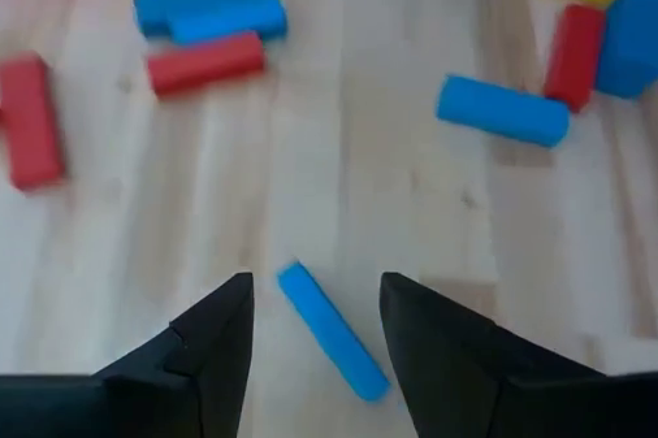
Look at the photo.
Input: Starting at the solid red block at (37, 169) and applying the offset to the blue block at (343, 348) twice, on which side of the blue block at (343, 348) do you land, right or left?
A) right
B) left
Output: A
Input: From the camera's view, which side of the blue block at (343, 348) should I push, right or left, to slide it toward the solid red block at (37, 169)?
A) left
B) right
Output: B
